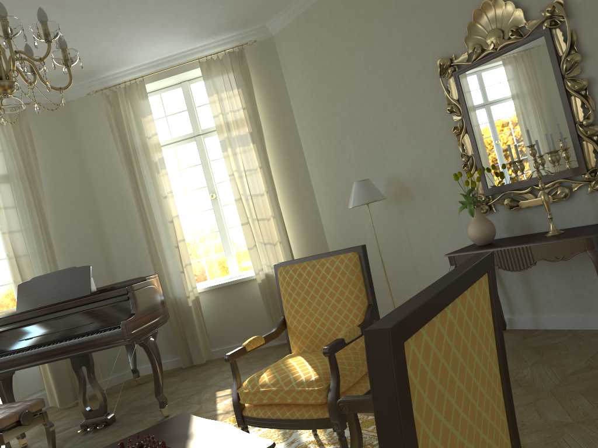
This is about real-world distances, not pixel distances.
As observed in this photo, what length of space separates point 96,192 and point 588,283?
534 cm

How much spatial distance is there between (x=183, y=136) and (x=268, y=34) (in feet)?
5.39

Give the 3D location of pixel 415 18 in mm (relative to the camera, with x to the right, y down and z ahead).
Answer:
(1005, -1775, 4466)

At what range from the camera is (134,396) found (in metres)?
5.37

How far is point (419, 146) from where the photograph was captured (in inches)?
185

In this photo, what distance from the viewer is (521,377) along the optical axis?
3.27 m

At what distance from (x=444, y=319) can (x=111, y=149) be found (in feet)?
19.6

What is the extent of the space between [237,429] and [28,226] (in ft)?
15.0

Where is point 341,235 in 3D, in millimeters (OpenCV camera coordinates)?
(473, 134, 5780)

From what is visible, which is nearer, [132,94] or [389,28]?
[389,28]

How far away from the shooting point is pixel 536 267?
4059mm

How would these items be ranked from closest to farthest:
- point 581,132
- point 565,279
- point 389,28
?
point 581,132, point 565,279, point 389,28

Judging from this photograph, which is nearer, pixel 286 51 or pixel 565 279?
pixel 565 279

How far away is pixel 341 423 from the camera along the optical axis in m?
2.38

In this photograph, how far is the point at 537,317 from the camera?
412 cm

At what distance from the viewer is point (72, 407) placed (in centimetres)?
562

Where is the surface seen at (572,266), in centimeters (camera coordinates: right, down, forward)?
(203, 31, 384)

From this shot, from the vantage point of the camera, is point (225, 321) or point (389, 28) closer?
point (389, 28)

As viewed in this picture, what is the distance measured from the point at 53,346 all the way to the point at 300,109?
3.49m

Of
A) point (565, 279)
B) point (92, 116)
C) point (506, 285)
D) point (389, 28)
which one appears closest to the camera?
point (565, 279)

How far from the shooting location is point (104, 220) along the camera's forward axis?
6354 mm

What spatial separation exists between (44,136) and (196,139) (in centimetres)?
178

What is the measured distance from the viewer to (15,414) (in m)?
3.48
